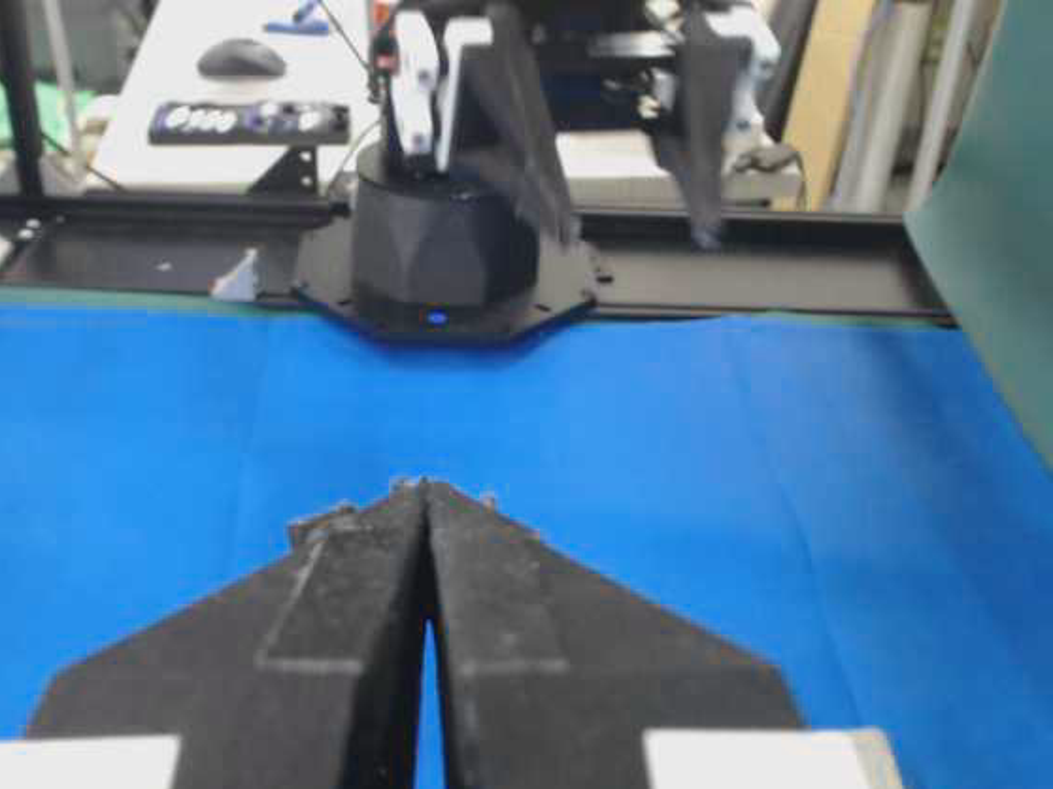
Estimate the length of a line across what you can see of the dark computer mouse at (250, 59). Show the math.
True size ~ 9.2 cm
Opposite edges: (199, 59), (282, 59)
Apparent size = 282 - 199 = 83 px
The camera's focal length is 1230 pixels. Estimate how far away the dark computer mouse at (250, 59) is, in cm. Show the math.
Depth = focal length * true size / apparent size = 1230 * 9.2 / 83 = 136.3 cm
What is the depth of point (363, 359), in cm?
76.5
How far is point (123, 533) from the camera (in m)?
0.62
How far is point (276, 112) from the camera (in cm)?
125.4
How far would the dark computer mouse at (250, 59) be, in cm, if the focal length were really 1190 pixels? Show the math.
Depth = focal length * true size / apparent size = 1190 * 9.2 / 83 = 131.9 cm
